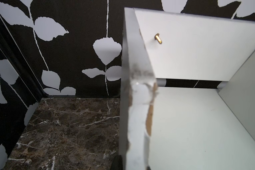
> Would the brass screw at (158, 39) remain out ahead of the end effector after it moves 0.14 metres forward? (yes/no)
No.
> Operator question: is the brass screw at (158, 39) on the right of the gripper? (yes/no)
Yes.
